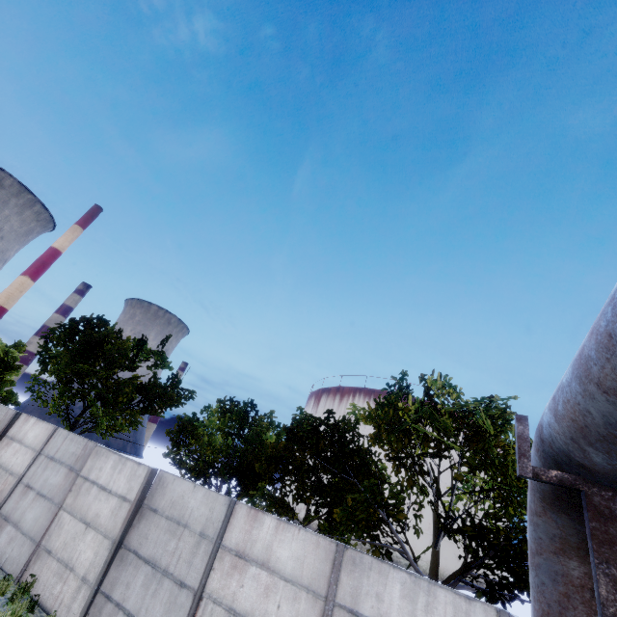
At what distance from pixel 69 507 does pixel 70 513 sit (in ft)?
0.65

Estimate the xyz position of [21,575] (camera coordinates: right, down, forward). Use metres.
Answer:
(-8.02, 7.45, 8.62)

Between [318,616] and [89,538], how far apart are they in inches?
265

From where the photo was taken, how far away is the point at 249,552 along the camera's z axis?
276 inches

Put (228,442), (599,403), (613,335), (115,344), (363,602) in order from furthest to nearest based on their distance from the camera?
(228,442) → (115,344) → (363,602) → (599,403) → (613,335)

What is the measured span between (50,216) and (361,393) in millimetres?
89637

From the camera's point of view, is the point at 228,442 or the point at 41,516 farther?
the point at 228,442

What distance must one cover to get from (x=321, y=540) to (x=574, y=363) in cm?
710

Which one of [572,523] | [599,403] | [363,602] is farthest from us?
[363,602]

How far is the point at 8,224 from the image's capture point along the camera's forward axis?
70375mm

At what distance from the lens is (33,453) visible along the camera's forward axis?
11.4 meters

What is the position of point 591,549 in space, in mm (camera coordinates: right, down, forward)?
(1504, 1284, 1640)

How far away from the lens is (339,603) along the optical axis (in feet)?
19.5

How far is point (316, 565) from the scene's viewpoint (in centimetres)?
643

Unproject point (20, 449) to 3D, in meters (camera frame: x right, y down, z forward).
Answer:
(-10.98, 5.39, 11.77)

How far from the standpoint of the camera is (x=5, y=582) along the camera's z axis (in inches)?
313

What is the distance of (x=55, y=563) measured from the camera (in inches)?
333

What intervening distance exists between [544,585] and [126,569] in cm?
963

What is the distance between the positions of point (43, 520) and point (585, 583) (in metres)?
13.4

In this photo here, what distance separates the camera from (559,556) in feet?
6.57

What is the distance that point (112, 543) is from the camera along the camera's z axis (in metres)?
8.16

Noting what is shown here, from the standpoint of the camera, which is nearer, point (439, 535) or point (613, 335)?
point (613, 335)
